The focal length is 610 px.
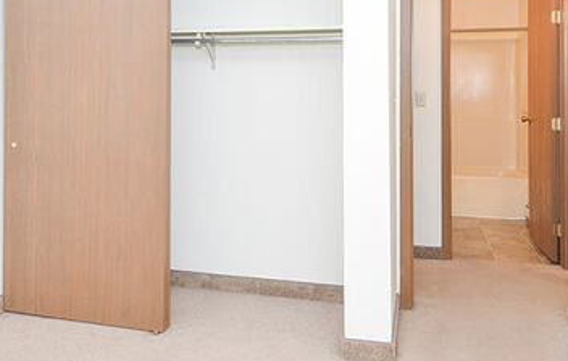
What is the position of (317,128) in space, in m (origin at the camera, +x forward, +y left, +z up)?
(3.48, -0.18, 0.30)

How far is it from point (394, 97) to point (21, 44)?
1929 millimetres

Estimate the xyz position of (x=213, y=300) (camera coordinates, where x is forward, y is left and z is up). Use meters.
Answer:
(3.49, 0.40, -0.69)

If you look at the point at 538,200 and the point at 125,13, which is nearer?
the point at 125,13

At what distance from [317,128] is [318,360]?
4.40 ft

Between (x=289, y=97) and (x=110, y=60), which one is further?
(x=289, y=97)

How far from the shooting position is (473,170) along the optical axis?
23.3 feet

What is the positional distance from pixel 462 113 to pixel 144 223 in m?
5.16

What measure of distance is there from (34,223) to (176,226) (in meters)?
0.90

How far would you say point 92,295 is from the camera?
3.05 meters

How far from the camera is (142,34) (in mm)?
2871

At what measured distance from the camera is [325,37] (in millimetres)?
3375

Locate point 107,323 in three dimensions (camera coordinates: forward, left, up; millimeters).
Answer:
(3029, 886, -713)

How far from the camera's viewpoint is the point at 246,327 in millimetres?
3066

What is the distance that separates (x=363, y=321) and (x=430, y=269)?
1.71m

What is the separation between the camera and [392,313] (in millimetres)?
2782

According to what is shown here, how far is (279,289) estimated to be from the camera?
359cm

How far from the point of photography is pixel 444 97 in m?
4.56

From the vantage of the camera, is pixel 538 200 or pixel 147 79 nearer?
pixel 147 79

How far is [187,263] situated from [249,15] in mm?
1545

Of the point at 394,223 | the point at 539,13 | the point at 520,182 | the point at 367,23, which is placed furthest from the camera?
the point at 520,182

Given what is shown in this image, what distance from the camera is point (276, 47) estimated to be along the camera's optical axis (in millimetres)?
3487

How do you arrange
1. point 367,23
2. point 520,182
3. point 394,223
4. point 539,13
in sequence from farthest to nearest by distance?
point 520,182, point 539,13, point 394,223, point 367,23
